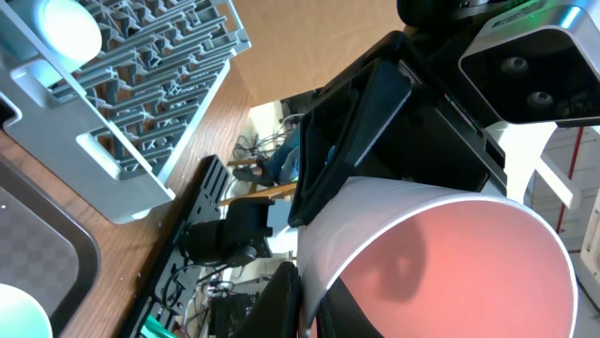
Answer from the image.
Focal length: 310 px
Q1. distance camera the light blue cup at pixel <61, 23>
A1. 259mm

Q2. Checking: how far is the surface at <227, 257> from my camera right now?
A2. 420mm

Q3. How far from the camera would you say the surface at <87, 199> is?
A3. 352mm

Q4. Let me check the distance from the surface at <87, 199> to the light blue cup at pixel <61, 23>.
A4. 190mm

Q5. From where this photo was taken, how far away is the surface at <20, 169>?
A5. 296mm

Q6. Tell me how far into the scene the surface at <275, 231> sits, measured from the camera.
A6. 398mm

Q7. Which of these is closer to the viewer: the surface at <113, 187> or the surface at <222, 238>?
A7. The surface at <113, 187>

